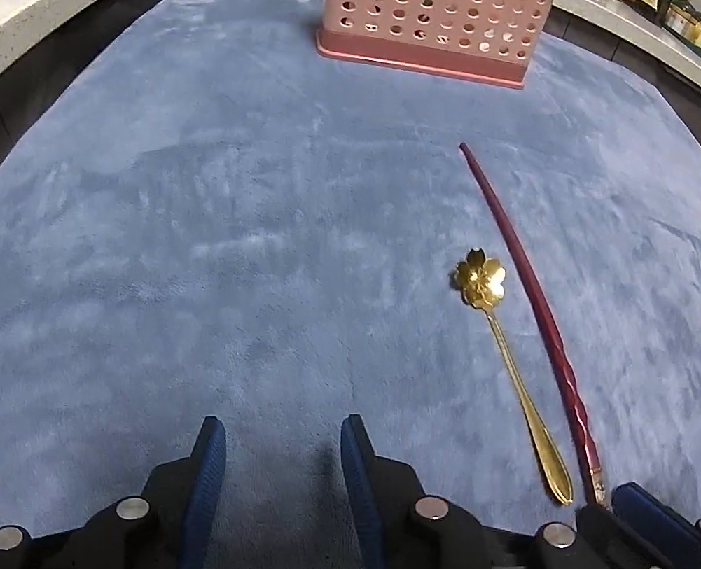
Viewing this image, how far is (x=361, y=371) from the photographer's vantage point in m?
0.17

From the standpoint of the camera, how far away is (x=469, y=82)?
32.9cm

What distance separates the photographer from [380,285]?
0.19 m

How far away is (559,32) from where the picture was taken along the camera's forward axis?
0.65m

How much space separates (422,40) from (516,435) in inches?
11.42

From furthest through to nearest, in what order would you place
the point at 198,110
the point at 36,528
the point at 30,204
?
the point at 198,110 → the point at 30,204 → the point at 36,528

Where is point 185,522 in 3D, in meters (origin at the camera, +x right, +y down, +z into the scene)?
(-0.031, 0.047, 0.070)

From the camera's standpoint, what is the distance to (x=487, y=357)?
0.18m

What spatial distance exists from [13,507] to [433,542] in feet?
0.50

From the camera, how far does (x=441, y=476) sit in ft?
0.49

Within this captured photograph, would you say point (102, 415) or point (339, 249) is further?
point (339, 249)

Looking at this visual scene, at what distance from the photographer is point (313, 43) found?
1.072 ft

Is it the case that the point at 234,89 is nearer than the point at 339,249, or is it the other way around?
the point at 339,249

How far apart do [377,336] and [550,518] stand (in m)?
0.11

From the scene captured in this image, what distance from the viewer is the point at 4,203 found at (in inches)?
7.47

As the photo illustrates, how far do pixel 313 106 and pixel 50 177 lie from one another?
0.566 feet

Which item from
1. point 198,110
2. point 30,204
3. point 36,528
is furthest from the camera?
point 198,110

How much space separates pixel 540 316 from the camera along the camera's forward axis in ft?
0.65

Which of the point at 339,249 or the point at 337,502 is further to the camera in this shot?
the point at 339,249

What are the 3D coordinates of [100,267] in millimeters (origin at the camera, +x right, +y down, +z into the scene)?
(-114, -10, 175)

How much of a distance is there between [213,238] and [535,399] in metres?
0.16

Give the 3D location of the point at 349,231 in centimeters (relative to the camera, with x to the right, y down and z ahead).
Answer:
(0.0, -2.6, 20.8)

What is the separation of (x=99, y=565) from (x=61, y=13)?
45.5 cm
